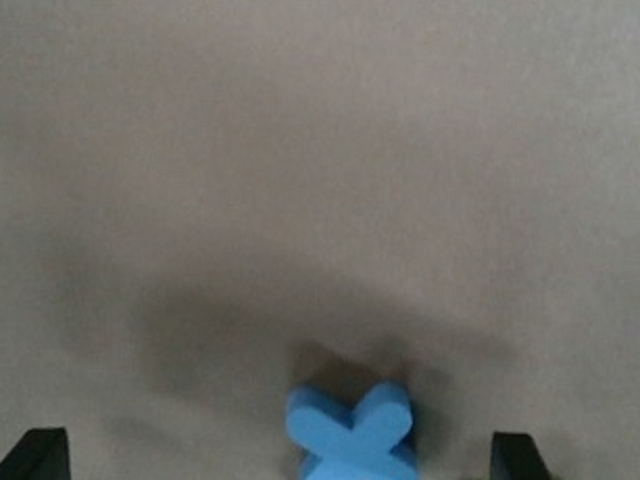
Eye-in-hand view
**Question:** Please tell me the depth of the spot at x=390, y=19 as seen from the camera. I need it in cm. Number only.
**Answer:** 13.7

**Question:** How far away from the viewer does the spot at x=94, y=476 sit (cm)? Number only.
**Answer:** 17.2

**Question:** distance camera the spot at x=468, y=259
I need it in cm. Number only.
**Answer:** 15.2

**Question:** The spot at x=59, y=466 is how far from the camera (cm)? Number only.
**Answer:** 15.2

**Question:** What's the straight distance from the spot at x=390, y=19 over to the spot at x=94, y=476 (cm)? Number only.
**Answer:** 11.1

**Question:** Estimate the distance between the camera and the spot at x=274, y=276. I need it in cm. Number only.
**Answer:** 15.5

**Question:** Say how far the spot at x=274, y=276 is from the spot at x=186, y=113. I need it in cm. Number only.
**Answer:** 3.5

